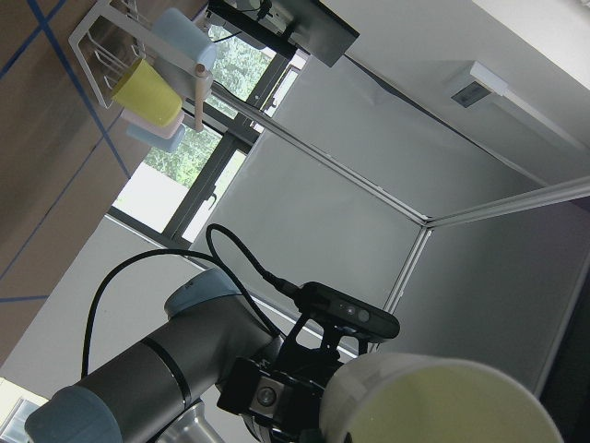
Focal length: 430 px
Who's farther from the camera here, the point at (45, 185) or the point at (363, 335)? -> The point at (45, 185), I'd say.
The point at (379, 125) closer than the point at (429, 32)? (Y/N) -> N.
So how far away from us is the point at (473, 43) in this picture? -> About 2.32 m.
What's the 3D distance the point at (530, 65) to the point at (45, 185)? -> ~2.38 m
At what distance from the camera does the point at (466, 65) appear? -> Its depth is about 2.47 m.
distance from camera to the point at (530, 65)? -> The camera is 2.25 m from the point at (530, 65).
